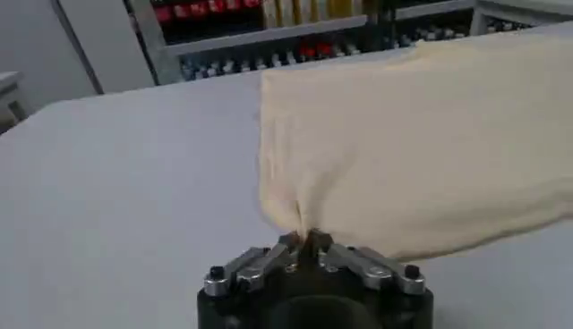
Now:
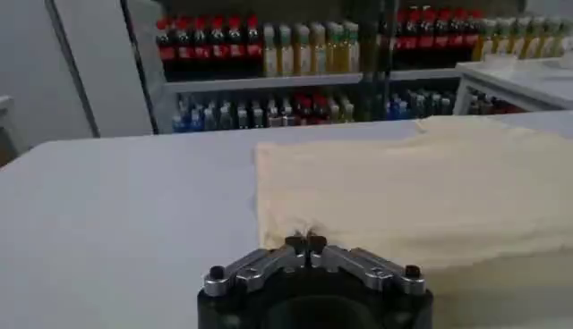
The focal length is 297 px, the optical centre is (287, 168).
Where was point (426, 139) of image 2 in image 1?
[428, 63]
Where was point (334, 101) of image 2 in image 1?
[339, 49]
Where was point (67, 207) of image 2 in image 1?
[77, 153]
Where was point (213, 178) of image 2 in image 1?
[211, 117]
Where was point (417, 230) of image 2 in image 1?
[412, 140]
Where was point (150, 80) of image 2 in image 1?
[151, 46]
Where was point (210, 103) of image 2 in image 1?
[213, 63]
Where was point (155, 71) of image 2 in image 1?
[154, 34]
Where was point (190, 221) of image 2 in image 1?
[189, 153]
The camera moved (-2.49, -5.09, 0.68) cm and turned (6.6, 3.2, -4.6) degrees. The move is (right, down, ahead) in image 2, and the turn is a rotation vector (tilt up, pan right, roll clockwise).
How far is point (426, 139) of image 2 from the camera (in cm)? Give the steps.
Match in image 1: (428, 63)
Lens distortion: small
With the camera's turn undone = (428, 63) rotated by (-6.6, -3.2, 4.6) degrees = (410, 112)
Shift in y = 112 - 139 = -27 px
Pixels from centre = 112 - 168 = -56 px
Depth = (focal length * move down - pixels from centre * move ahead) / shift = (297 * (-5.09) - (-56) * 0.68) / (-27) = (-1511.73 - (-38.08)) / (-27) = -1473.65 / (-27) = 54.6 cm
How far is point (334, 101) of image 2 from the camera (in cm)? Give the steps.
Match in image 1: (339, 49)
Lens distortion: small
With the camera's turn undone = (339, 49) rotated by (-6.6, -3.2, 4.6) degrees = (328, 92)
Shift in y = 92 - 101 = -9 px, too small to triangulate
Depth by eye: about 144.5 cm
